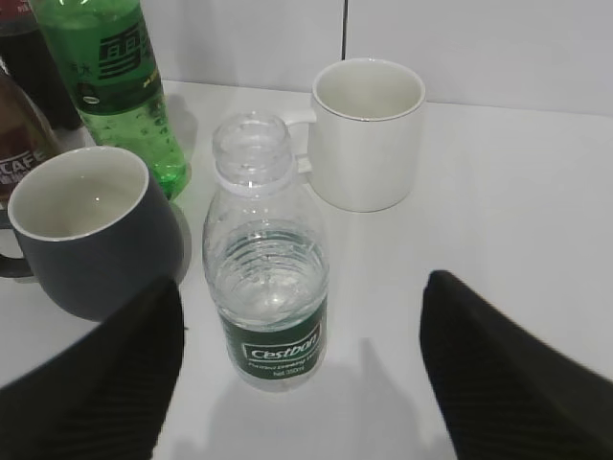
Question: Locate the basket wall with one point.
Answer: not in frame

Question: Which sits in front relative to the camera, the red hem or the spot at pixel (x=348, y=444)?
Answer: no red hem in view

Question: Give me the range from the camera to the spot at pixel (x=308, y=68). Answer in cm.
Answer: 45.5 cm

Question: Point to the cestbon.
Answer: (x=268, y=279)

